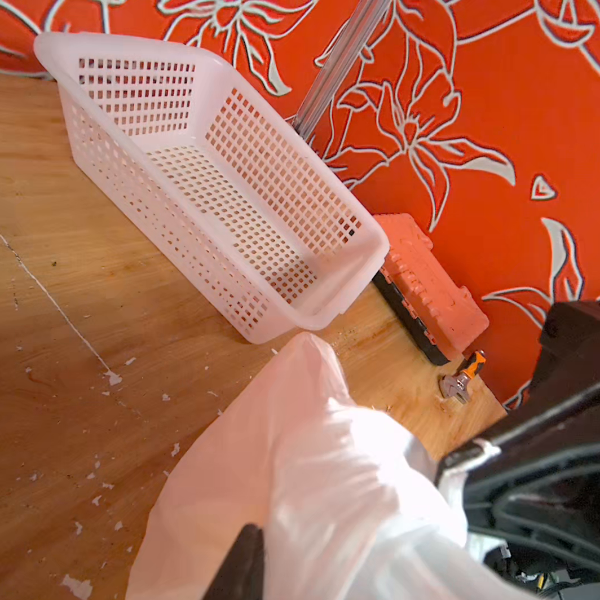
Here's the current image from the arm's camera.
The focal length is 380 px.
1. Which of these is closer to the viewer: the orange case @ <448, 311> or the white perforated basket @ <184, 146>?
white perforated basket
2. I'm curious how long the white perforated basket @ <184, 146> is. (in inches)
13.9
